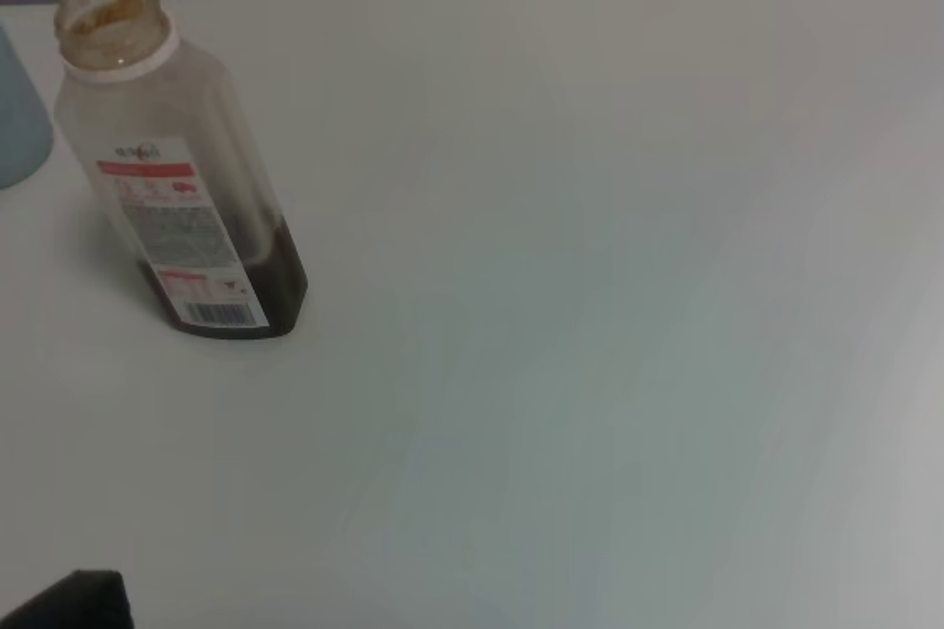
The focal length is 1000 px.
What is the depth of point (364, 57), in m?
0.559
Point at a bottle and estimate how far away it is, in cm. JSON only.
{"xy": [151, 121], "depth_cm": 33.7}
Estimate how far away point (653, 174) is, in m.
0.479
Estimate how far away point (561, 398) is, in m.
0.397
